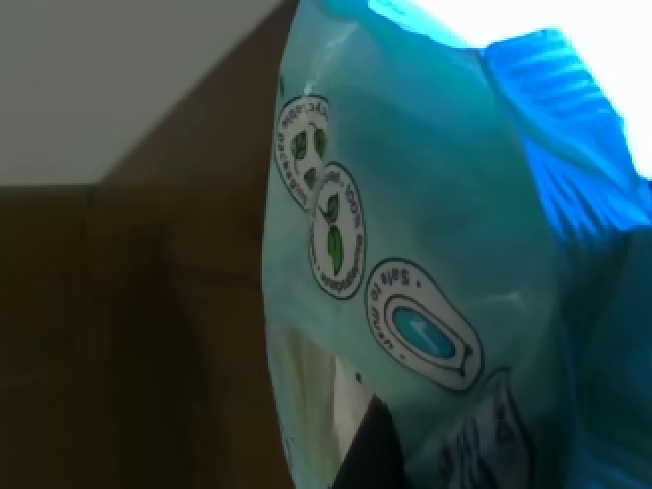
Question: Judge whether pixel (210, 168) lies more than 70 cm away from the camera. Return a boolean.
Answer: false

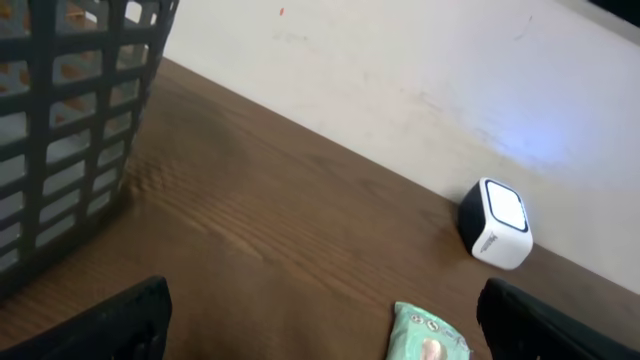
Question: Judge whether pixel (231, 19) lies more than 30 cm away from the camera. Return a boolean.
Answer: true

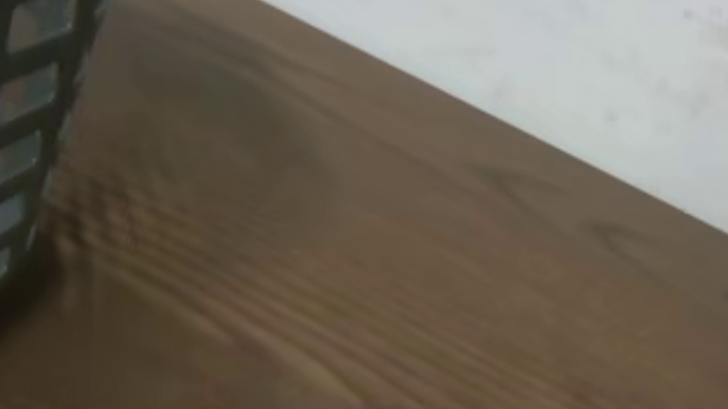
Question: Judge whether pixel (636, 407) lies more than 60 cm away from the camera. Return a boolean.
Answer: false

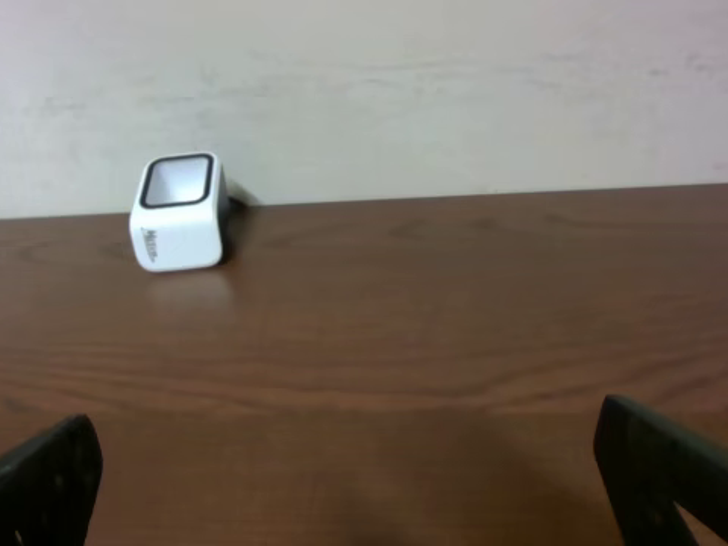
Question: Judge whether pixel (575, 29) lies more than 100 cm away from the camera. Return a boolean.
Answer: false

